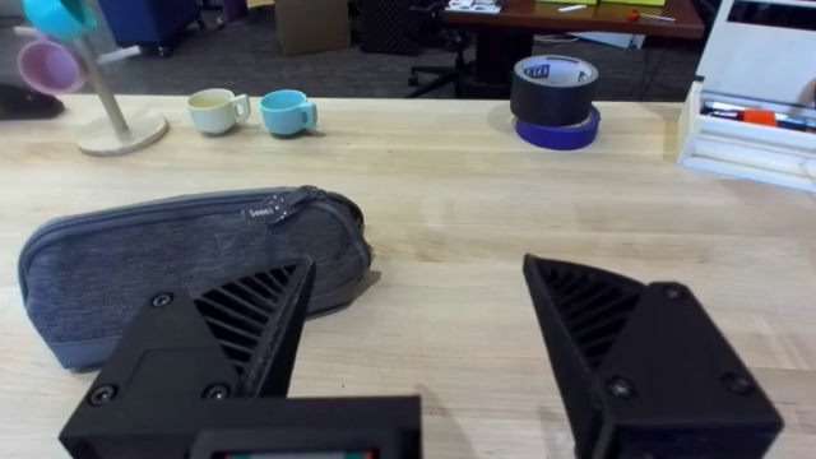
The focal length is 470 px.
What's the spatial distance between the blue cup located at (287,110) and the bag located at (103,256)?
about 28.6 centimetres
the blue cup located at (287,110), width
about 6.4 centimetres
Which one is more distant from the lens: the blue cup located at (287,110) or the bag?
the blue cup
